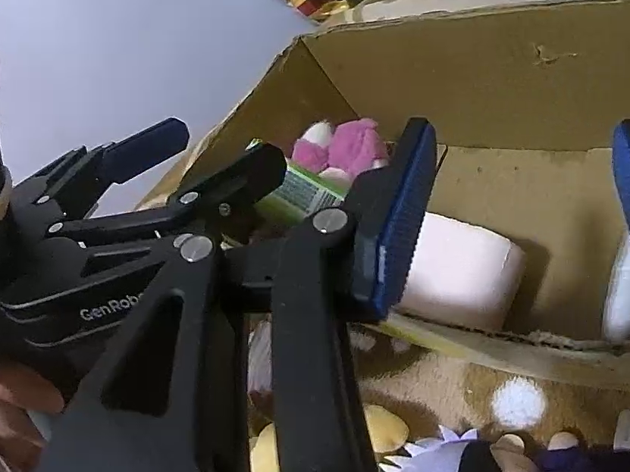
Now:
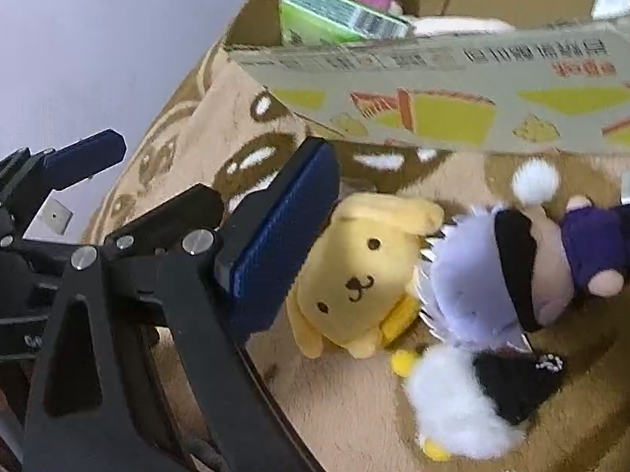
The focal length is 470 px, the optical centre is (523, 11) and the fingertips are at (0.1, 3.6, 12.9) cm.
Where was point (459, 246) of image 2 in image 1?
out of view
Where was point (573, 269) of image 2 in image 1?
out of view
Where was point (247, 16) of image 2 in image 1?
[211, 155]
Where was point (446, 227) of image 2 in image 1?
[410, 445]
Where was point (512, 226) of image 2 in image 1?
[479, 470]
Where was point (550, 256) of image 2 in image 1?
out of view
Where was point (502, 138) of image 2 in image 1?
[483, 361]
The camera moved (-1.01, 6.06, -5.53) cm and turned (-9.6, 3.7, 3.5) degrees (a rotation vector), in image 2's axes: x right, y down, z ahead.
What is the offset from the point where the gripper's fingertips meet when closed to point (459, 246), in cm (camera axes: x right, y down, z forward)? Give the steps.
Same point in image 1: out of view, so can't triangulate
Estimated depth ≈ 18.4 cm
Right of the camera ≈ -2.8 cm
Down from the camera ≈ 10.2 cm
From the fingertips = (right, down, depth) − fingertips = (-2.8, 10.2, 18.4) − (0.1, 3.6, 12.9) = (-2.9, 6.6, 5.5) cm
Between the fingers? no
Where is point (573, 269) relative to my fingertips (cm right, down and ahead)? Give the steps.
Same point in image 1: out of view, so can't triangulate
Estimated depth ≈ 17.7 cm
Right of the camera ≈ 2.1 cm
Down from the camera ≈ 11.0 cm
From the fingertips = (right, down, depth) − fingertips = (2.1, 11.0, 17.7) − (0.1, 3.6, 12.9) = (2.0, 7.4, 4.8) cm
Between the fingers? no
